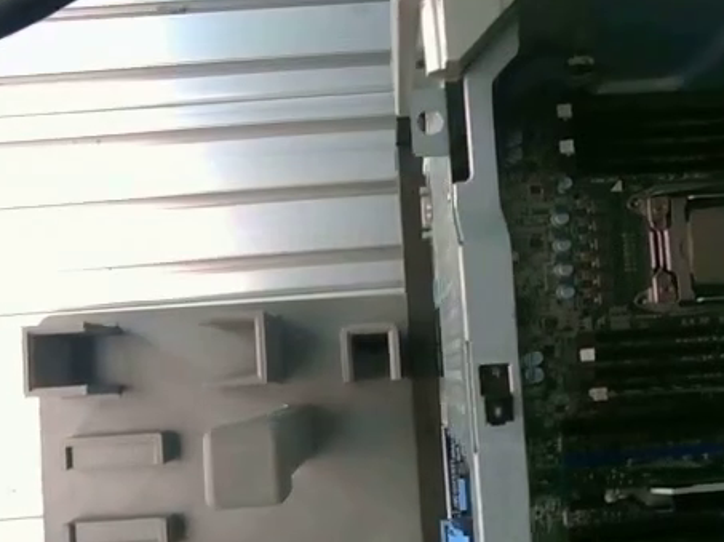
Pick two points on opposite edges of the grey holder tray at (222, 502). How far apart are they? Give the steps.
Physical span ≈ 21.4 cm
Edge pixels: (43, 500), (416, 468)
Span in the image = √((416 − 43)² + (500 − 468)²) = 374 px
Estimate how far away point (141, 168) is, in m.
0.375
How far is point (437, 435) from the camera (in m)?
0.357
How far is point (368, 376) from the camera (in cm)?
35.9
